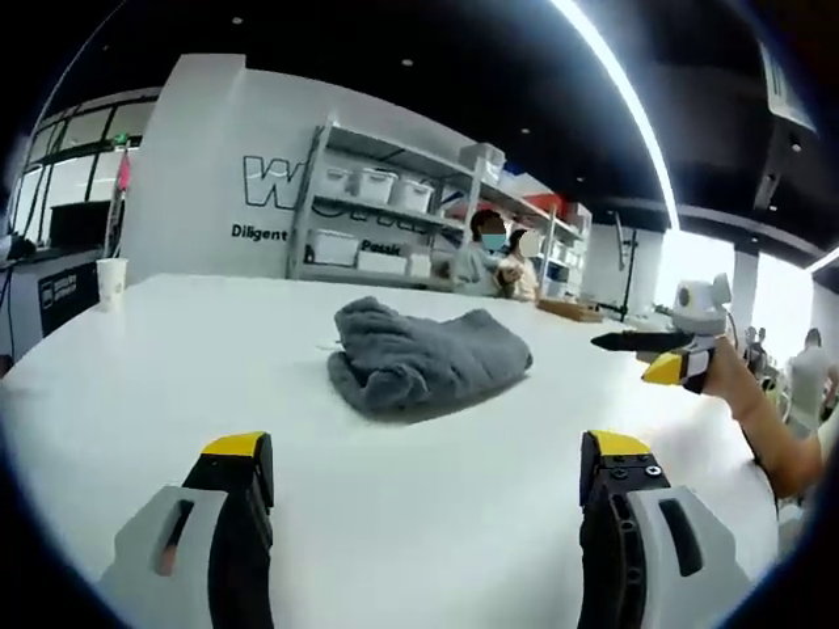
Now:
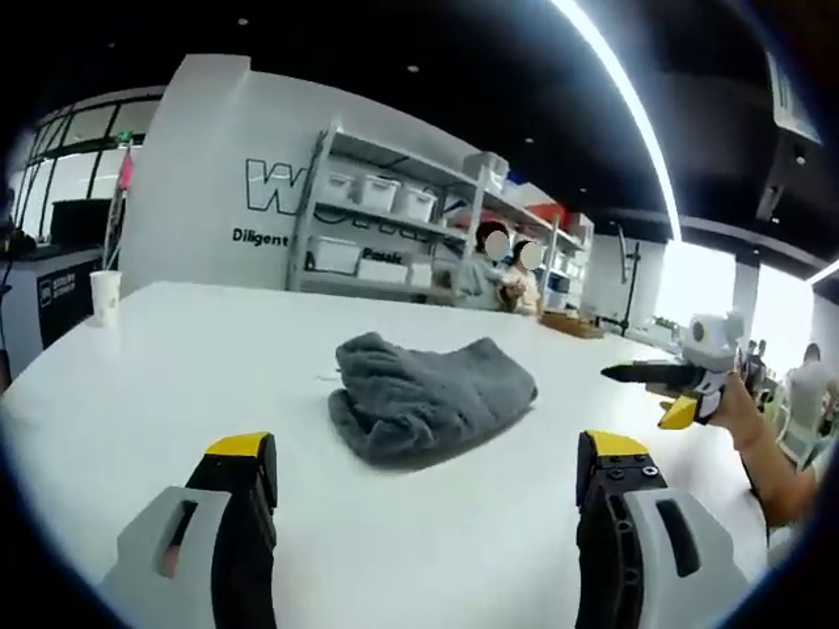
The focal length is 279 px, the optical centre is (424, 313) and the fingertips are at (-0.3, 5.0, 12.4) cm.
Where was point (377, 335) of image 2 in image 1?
[374, 299]
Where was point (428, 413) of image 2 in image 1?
[422, 364]
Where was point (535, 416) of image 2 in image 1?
[531, 383]
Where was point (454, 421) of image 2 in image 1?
[447, 373]
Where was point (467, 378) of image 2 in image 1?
[462, 340]
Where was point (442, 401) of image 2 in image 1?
[436, 354]
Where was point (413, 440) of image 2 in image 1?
[408, 390]
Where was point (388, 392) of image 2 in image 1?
[384, 347]
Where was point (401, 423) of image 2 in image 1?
[397, 373]
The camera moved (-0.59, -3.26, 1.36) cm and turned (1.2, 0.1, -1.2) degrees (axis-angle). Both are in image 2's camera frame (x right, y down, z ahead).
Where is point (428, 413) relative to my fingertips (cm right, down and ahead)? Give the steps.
Match in image 1: (422, 364)
Lens distortion: too large to triangulate
Estimated depth ≈ 21.2 cm
Right of the camera ≈ 0.3 cm
Down from the camera ≈ 7.9 cm
Offset = (right, down, depth) - fingertips = (0.3, 7.9, 21.2) - (-0.3, 5.0, 12.4) = (0.6, 2.9, 8.8) cm
If I closed now, would that point be between the fingertips? no
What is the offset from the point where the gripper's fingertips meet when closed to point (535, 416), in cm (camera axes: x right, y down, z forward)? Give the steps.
Match in image 1: (531, 383)
Lens distortion: too large to triangulate
Estimated depth ≈ 33.1 cm
Right of the camera ≈ 14.8 cm
Down from the camera ≈ 13.6 cm
Offset = (right, down, depth) - fingertips = (14.8, 13.6, 33.1) - (-0.3, 5.0, 12.4) = (15.1, 8.6, 20.7) cm
If I closed now, would that point be between the fingertips? no
